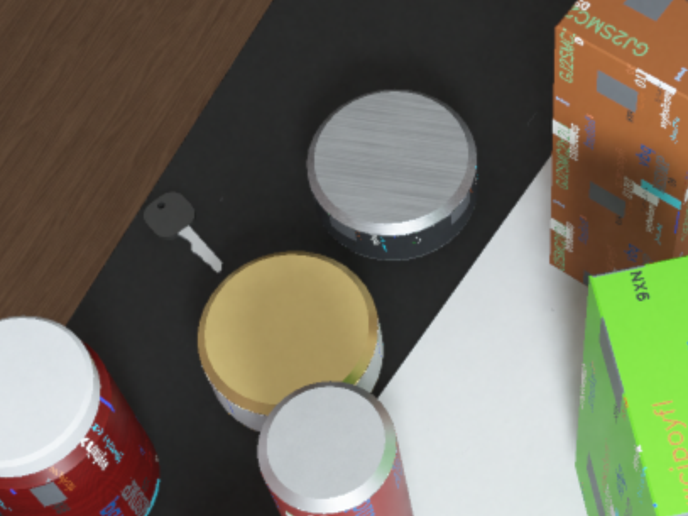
> Report the depth value at the can located at x=393, y=175.
(A) 453mm (B) 1237mm (C) 749mm
C
> Report the depth value at the box located at x=660, y=98.
(A) 285mm (B) 567mm (C) 1127mm (D) 143mm
B
> Report the depth value at the spot at pixel x=597, y=467.
(A) 617mm (B) 365mm
A
